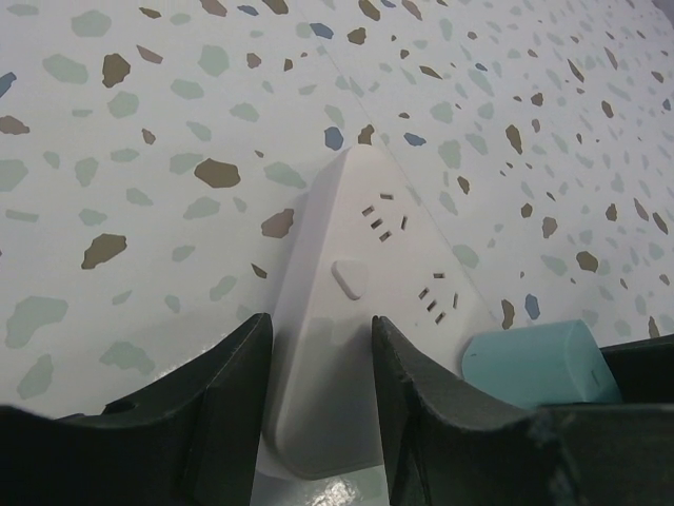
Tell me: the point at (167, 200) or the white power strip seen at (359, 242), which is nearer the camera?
Between the point at (167, 200) and the white power strip seen at (359, 242), the lens is nearest to the white power strip seen at (359, 242).

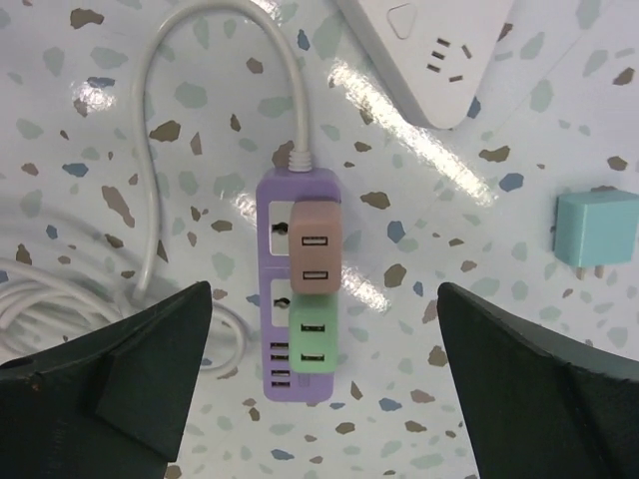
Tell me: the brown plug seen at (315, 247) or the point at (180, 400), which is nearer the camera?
Between the brown plug seen at (315, 247) and the point at (180, 400), the lens is nearest to the point at (180, 400).

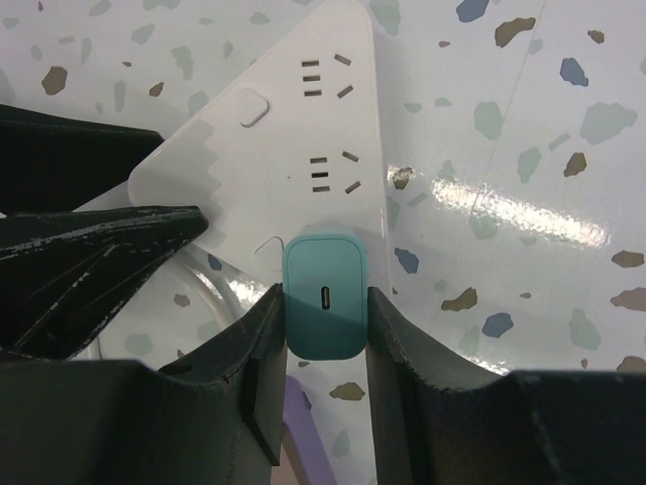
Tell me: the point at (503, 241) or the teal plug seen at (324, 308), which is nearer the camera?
Between the point at (503, 241) and the teal plug seen at (324, 308), the lens is nearest to the teal plug seen at (324, 308).

